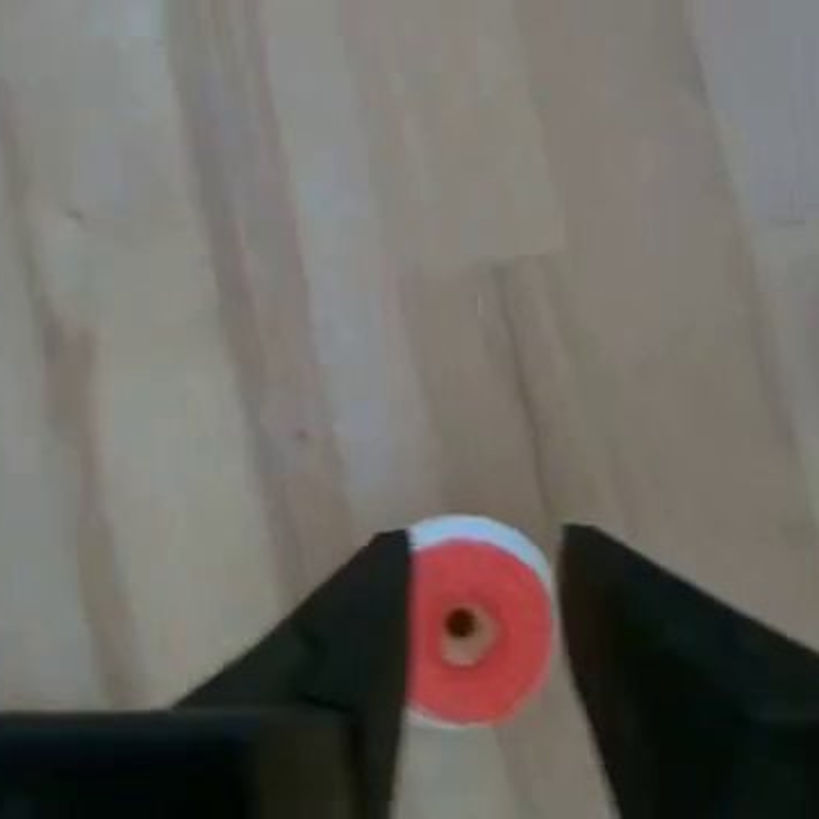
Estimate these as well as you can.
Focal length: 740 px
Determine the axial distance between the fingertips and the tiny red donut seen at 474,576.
4.9 centimetres ahead.
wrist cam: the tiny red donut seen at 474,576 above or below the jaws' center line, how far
Moving 3.6 centimetres down aligns it.
